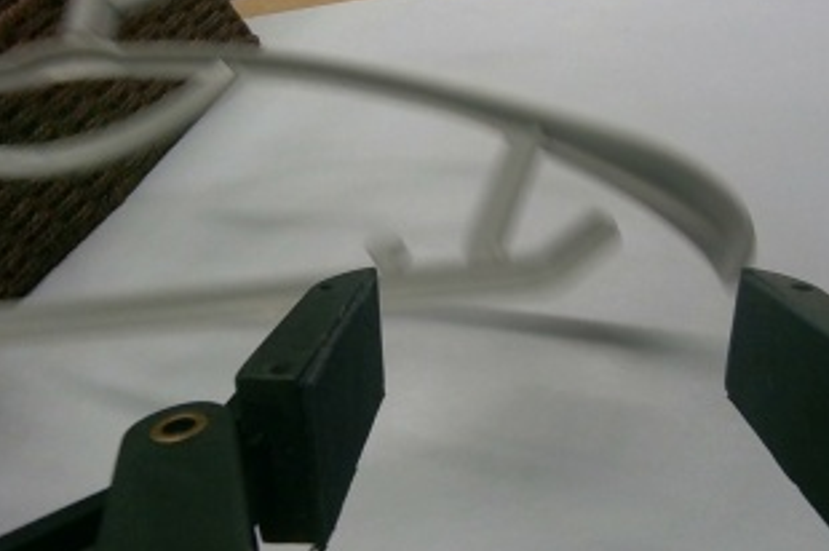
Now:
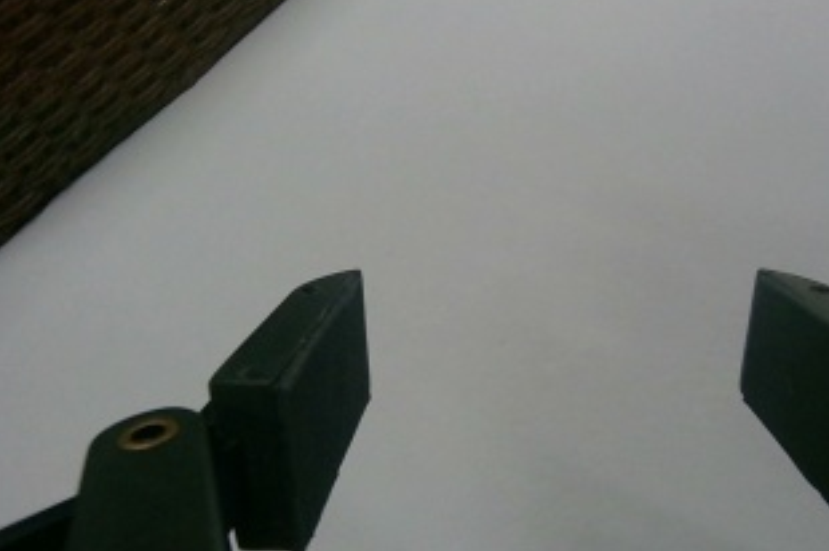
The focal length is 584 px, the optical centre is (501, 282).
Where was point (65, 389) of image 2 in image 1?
[16, 504]
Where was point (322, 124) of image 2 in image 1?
[244, 220]
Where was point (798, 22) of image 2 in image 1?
[638, 76]
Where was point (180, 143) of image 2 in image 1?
[114, 256]
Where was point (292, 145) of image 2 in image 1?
[218, 243]
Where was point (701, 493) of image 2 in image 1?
[591, 483]
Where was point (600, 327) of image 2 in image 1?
[497, 358]
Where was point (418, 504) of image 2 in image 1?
[352, 542]
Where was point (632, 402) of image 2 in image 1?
[528, 417]
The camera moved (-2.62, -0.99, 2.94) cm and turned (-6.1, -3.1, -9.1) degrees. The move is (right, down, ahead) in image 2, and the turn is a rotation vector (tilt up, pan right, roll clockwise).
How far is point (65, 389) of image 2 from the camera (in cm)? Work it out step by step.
Match in image 1: (16, 504)
Lens distortion: small
Without the rotation = (16, 504) rotated by (6.1, 3.1, 9.1) degrees = (57, 357)
Parallax in y = 357 - 389 = -32 px
Pixels from centre = 357 - 282 = 75 px
Depth = (focal length * move down - pixels from centre * move ahead) / parallax = (584 * (-0.99) - 75 * 2.94) / (-32) = (-578.16 - 220.5) / (-32) = -798.66 / (-32) = 25.0 cm
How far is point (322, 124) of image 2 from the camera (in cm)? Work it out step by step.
Match in image 1: (244, 220)
Lens distortion: small
Without the rotation = (244, 220) rotated by (6.1, 3.1, 9.1) degrees = (294, 121)
Parallax in x = 294 - 322 = -28 px
Pixels from centre = 294 - 501 = -207 px
Depth = (focal length * move right - pixels from centre * move ahead) / parallax = (584 * (-2.62) - (-207) * 2.94) / (-28) = (-1530.08 - (-608.58)) / (-28) = -921.5 / (-28) = 32.9 cm
